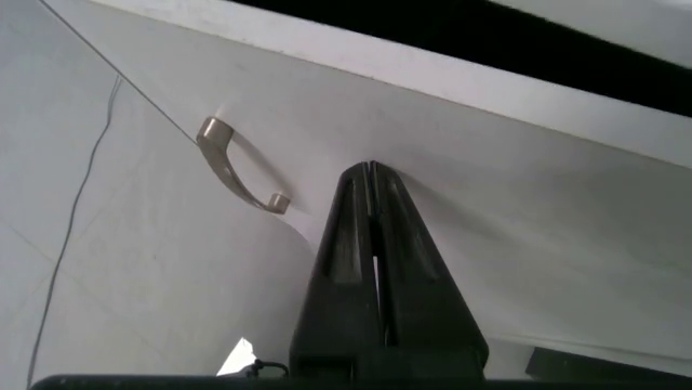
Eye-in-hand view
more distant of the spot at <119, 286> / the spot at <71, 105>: the spot at <71, 105>
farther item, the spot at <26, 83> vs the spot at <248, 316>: the spot at <26, 83>
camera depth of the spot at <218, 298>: 38.1 inches
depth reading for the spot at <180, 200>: 42.2 inches
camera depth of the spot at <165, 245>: 40.7 inches
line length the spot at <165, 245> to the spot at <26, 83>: 35.9 inches
